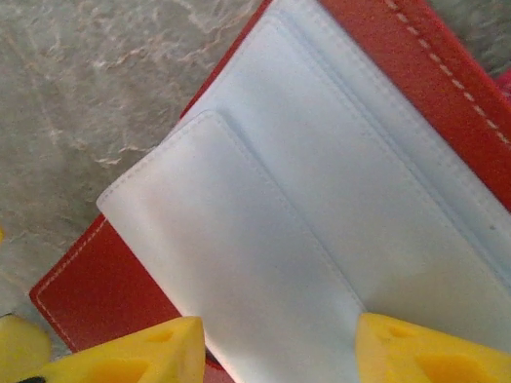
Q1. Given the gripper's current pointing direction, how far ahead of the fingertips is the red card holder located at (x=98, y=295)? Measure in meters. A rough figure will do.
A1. 0.04 m

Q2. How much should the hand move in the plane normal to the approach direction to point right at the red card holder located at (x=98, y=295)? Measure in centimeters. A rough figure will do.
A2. Left 6 cm, down 2 cm

